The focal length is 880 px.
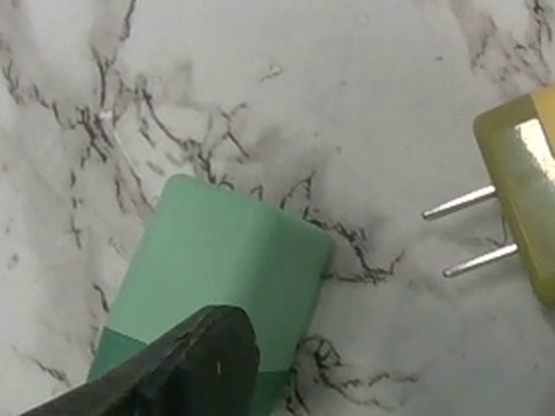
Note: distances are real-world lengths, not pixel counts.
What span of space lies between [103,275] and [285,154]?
5.3cm

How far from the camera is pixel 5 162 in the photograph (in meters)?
0.23

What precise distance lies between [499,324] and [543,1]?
74mm

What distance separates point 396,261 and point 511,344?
3.2 cm

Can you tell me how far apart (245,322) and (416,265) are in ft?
0.19

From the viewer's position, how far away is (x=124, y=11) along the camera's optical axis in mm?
230

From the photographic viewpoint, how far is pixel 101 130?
0.23 metres

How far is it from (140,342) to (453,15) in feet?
0.33

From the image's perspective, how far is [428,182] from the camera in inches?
7.73

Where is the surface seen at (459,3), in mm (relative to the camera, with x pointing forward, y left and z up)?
(200, -42, 48)

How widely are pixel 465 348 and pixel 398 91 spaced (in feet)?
0.20

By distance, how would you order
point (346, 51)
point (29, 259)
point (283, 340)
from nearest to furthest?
point (283, 340) < point (346, 51) < point (29, 259)

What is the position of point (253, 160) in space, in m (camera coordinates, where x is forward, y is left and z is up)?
(0.212, 0.005, 0.011)

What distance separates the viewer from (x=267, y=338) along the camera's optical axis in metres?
0.18

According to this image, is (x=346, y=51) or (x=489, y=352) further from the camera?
(x=346, y=51)

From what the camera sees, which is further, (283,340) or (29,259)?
(29,259)

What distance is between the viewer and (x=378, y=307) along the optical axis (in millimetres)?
196

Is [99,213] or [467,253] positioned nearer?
[467,253]

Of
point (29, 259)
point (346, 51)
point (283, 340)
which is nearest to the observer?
point (283, 340)

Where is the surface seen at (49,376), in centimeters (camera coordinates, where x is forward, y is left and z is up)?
(22.2, 5.2, -4.0)

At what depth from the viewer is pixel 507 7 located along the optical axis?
19.6 centimetres

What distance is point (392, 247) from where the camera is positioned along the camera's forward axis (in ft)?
0.65

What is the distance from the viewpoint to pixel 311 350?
200mm
